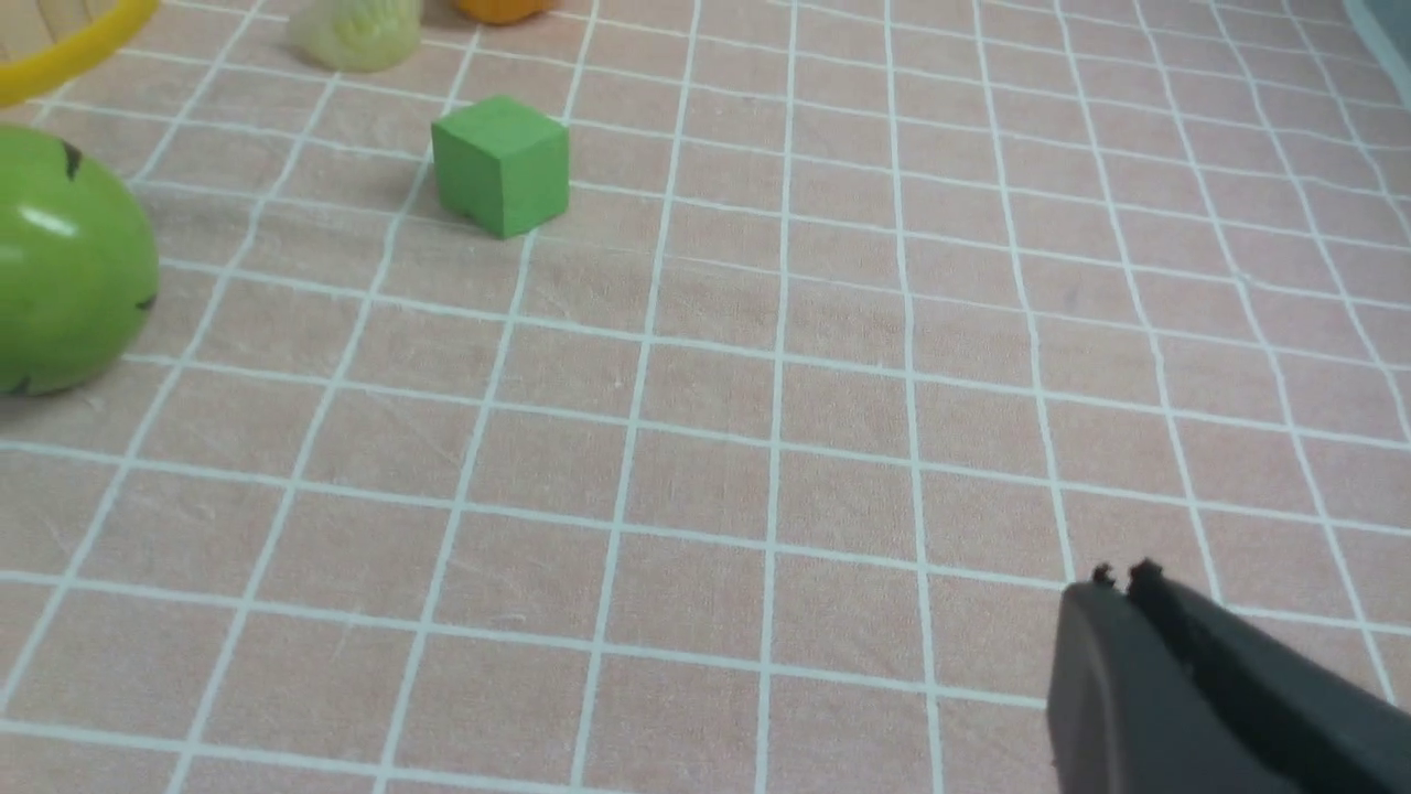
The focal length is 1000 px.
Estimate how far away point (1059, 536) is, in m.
0.320
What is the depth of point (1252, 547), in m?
0.329
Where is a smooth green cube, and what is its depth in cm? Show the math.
Location: (497, 141)
Edges: (492, 97), (514, 235)
Apparent size = √((514 − 492)² + (235 − 97)²) = 140 px
Actual size ≈ 5.0 cm
Distance = focal length × actual size / apparent size = 1000 × 5.0 / 140 = 35.7 cm
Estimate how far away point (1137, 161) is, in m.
0.467
